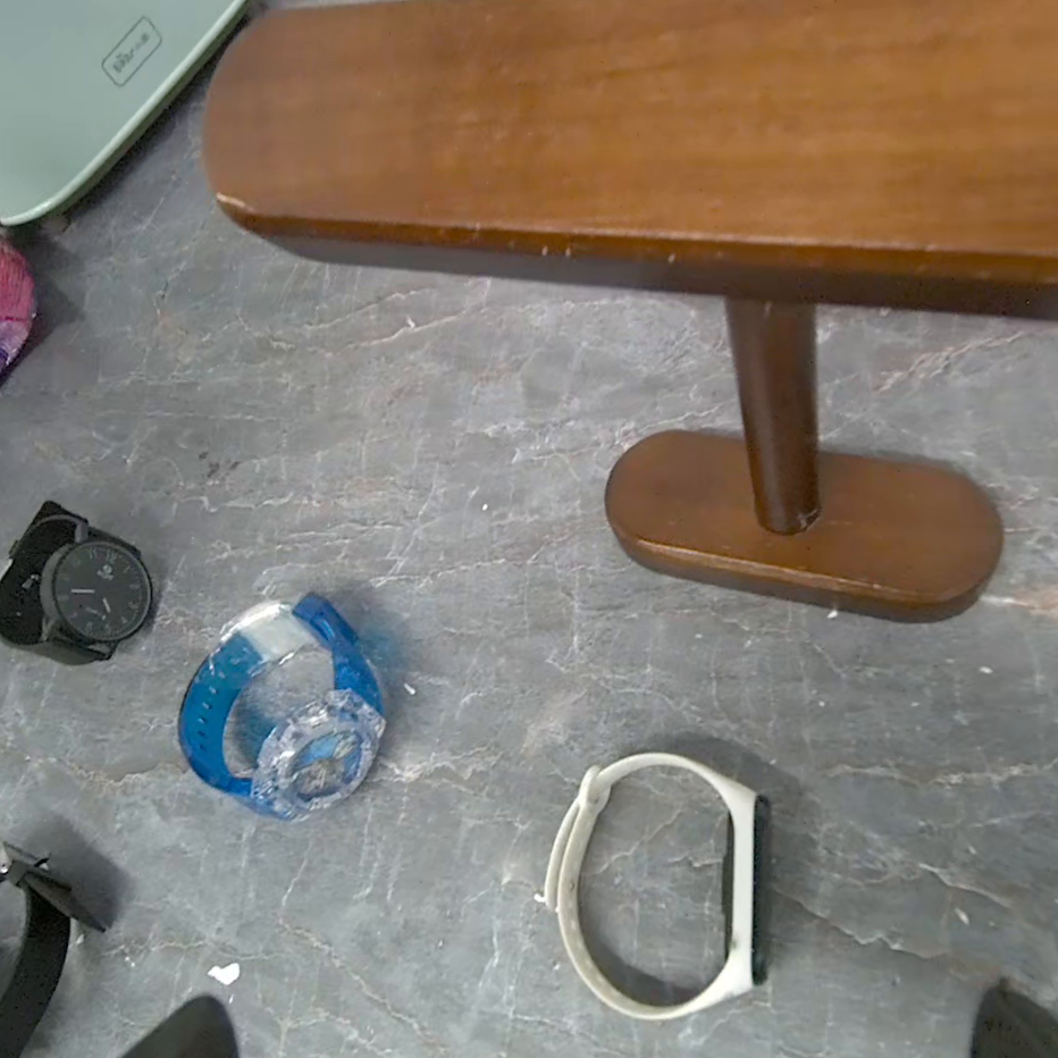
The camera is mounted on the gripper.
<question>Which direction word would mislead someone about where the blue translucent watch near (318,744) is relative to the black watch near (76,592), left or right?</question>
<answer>left</answer>
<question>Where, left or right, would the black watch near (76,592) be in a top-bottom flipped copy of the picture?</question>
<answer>left</answer>
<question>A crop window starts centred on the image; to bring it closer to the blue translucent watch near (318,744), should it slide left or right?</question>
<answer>left</answer>
